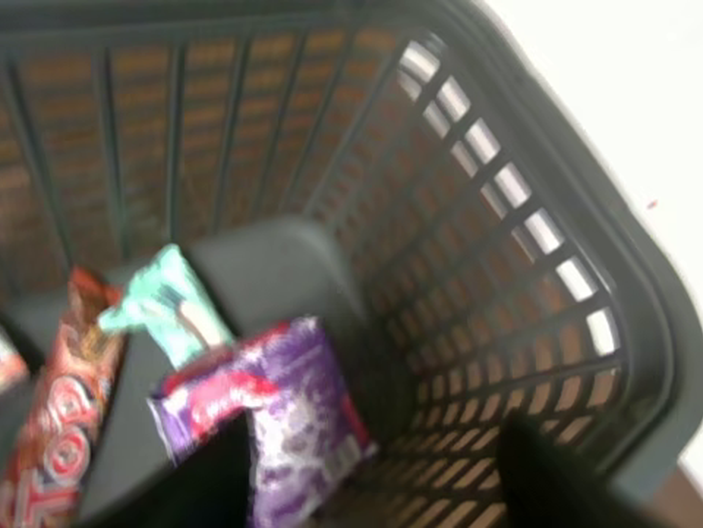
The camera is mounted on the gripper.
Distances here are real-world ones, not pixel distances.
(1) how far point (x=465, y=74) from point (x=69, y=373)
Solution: I get 33.0 centimetres.
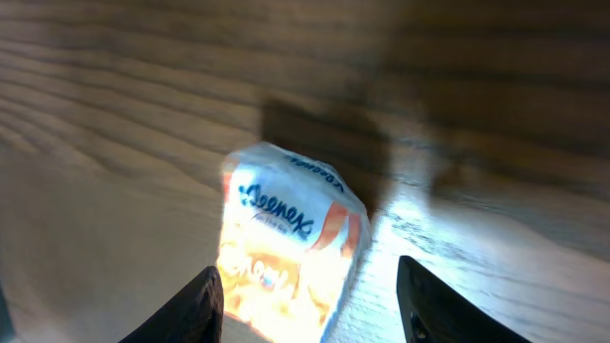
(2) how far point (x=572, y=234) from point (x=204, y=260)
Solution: I get 15.9 centimetres.
